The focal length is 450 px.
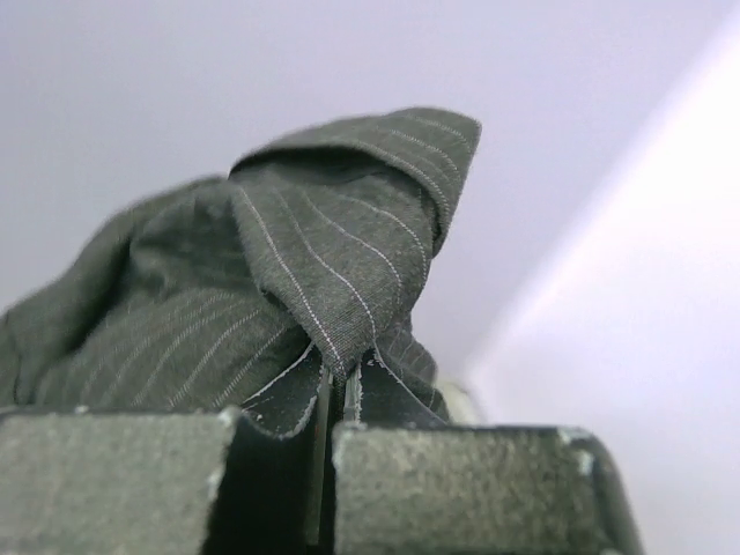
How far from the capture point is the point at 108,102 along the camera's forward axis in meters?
0.432

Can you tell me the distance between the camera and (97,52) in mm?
402

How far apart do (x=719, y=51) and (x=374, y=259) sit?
741 mm

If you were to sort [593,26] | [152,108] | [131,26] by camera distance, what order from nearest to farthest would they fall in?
[131,26], [152,108], [593,26]

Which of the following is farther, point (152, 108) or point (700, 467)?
point (700, 467)

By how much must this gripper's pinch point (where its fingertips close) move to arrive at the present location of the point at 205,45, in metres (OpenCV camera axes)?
(-0.149, -0.241, 0.278)

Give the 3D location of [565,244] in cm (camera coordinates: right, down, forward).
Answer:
(35.7, -6.5, 81.3)

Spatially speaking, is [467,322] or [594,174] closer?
[594,174]

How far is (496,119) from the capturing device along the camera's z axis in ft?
1.967

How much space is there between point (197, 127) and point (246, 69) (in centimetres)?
8.1

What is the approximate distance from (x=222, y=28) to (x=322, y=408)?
1.474 feet

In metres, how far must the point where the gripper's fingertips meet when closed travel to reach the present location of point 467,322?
0.810

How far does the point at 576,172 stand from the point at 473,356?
18.11 inches

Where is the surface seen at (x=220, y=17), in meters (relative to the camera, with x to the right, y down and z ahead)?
(-0.137, -0.243, 0.415)

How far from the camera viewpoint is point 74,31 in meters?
0.387

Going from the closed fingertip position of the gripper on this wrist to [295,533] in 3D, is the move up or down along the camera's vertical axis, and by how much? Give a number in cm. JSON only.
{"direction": "down", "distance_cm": 1.8}

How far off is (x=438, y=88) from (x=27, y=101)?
1.387 feet

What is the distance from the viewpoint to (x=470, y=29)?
503 millimetres

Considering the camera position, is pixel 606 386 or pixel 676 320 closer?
pixel 676 320

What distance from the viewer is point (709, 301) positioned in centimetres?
60.7

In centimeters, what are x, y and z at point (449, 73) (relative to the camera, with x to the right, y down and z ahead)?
(9.5, -24.4, 53.1)

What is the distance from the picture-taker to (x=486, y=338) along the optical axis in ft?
3.218

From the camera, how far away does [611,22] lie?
0.556 metres

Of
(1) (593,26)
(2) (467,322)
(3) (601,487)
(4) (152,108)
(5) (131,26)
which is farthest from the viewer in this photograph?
(2) (467,322)

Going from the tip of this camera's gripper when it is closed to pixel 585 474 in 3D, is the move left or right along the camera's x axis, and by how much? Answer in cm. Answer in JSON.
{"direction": "right", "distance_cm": 2.1}

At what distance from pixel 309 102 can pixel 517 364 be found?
0.651 metres

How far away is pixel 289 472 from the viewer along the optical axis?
50 mm
